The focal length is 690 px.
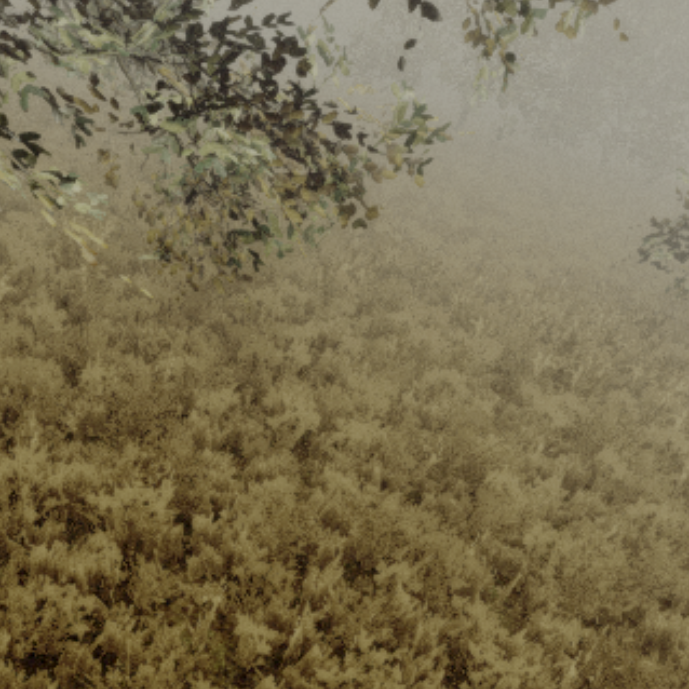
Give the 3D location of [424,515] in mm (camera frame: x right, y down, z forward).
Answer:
(667, 1509, 6096)

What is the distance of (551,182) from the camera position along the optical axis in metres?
31.3

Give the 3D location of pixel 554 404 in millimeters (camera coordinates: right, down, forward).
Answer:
(2403, 793, 8836)

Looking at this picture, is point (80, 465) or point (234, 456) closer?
point (80, 465)

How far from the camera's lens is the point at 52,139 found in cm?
1446

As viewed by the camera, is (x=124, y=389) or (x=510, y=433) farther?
(x=510, y=433)

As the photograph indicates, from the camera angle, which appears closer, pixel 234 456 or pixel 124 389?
pixel 124 389

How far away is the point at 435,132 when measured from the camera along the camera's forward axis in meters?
7.79

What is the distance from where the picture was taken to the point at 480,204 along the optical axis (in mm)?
20895

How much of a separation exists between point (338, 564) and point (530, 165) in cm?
3088

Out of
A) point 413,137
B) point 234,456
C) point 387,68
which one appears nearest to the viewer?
point 234,456

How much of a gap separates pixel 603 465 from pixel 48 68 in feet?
66.4

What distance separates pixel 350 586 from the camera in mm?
5591

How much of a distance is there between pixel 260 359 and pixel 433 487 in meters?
2.37

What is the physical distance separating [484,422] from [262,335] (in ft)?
9.17

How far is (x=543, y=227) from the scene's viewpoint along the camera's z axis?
20.7 m

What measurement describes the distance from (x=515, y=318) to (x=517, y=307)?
20 centimetres

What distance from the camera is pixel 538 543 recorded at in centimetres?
640

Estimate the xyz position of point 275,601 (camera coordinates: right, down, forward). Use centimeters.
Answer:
(-50, 186, 478)

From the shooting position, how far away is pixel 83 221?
33.6 feet

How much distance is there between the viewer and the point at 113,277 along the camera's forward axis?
28.7ft

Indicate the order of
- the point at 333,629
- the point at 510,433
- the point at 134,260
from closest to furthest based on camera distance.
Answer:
the point at 333,629 → the point at 510,433 → the point at 134,260

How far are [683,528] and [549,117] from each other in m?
34.5
